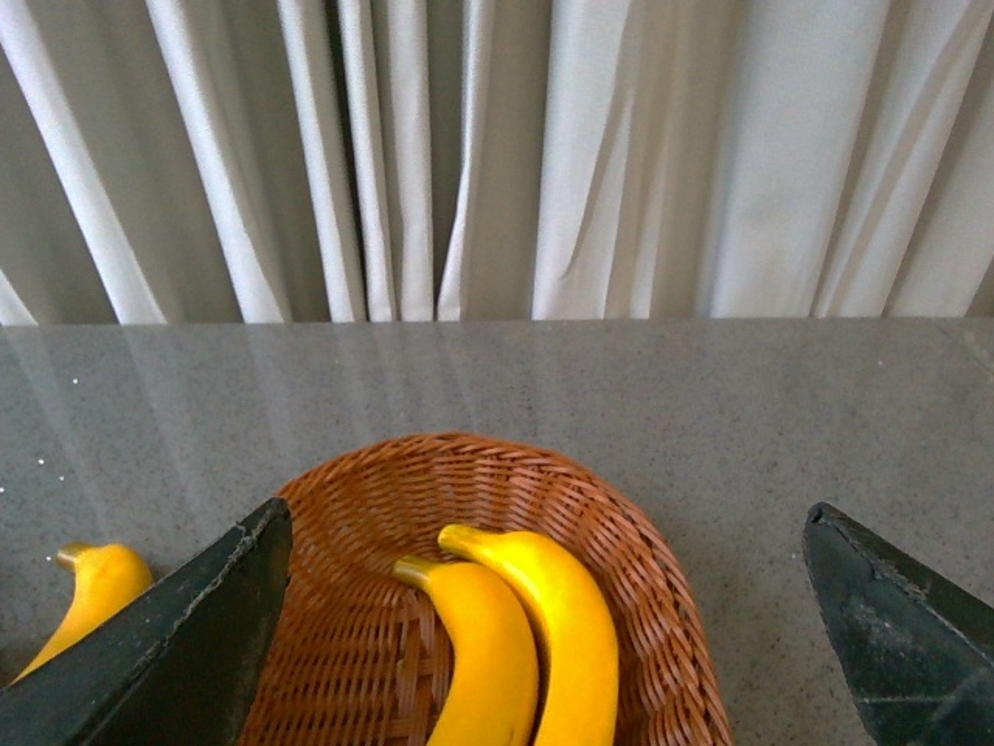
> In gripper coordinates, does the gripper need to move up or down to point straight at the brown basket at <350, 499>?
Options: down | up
down
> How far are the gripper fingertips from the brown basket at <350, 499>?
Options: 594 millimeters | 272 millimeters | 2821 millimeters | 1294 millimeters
272 millimeters
